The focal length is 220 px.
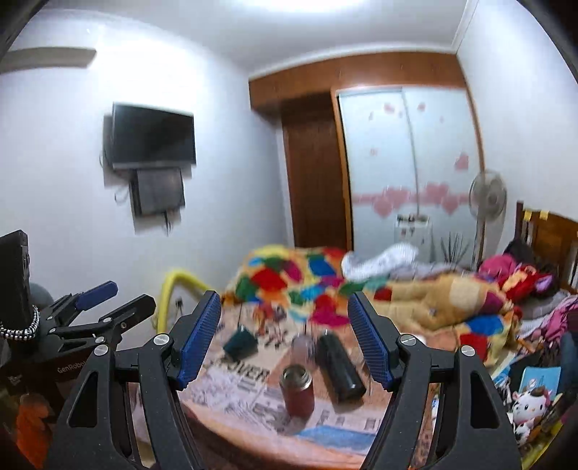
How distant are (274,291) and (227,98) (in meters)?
2.073

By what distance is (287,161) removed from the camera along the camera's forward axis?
3.076 metres

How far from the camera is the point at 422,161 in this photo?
179.4cm

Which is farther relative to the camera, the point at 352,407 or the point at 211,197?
the point at 211,197

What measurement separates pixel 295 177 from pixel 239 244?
1384 mm

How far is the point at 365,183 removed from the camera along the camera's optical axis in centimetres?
213.2

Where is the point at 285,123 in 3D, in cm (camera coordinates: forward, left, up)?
(295.1, -4.8, 167.6)

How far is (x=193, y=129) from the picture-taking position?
60.35 inches

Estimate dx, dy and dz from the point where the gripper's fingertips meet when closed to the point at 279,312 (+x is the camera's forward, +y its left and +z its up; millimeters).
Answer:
(675, 9, -236)

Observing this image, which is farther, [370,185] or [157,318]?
[370,185]

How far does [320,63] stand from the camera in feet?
6.276

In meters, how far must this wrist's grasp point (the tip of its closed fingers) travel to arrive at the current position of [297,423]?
0.387

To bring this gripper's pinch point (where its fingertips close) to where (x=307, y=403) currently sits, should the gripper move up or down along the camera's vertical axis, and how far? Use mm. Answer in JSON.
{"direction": "down", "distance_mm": 274}

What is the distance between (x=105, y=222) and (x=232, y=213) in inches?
50.75

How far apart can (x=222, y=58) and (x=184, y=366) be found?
270.9 centimetres

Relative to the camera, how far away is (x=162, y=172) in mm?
1319

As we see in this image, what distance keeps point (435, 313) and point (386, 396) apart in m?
0.447

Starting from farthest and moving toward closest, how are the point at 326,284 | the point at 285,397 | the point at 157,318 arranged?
the point at 157,318 → the point at 326,284 → the point at 285,397

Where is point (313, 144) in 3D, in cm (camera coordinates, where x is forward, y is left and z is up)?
(285.3, -43.1, 129.6)

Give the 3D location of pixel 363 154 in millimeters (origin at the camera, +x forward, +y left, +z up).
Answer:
(2067, -832, 861)

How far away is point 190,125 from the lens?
1.500m

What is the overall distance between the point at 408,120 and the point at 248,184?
73.12 inches

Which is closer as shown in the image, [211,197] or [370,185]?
[211,197]

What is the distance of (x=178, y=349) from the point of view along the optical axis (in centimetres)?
6.5

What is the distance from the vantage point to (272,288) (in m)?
0.999

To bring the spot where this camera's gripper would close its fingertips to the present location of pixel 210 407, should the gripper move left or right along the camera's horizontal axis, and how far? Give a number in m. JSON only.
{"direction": "left", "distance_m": 0.163}

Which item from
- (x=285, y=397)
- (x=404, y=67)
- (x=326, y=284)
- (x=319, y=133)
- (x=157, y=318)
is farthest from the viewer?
(x=319, y=133)
